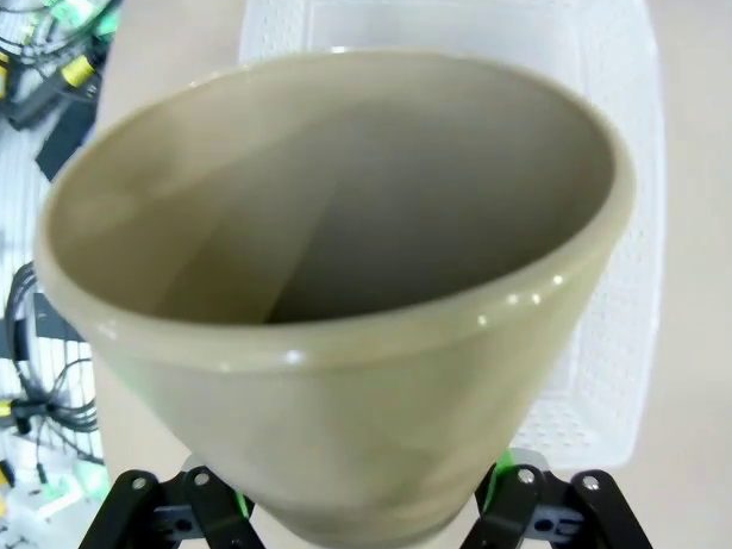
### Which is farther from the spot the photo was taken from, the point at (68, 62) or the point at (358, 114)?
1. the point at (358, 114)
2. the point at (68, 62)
2

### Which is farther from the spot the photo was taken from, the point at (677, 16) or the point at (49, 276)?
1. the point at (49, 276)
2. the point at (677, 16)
2

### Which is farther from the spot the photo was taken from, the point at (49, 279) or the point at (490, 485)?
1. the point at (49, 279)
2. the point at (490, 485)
2

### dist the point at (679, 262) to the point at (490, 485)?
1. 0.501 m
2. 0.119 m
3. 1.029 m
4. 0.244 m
4

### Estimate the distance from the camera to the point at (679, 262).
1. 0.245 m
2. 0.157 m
1

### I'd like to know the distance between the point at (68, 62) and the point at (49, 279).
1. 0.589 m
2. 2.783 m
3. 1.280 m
1

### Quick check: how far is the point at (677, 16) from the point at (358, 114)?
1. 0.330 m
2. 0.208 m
1

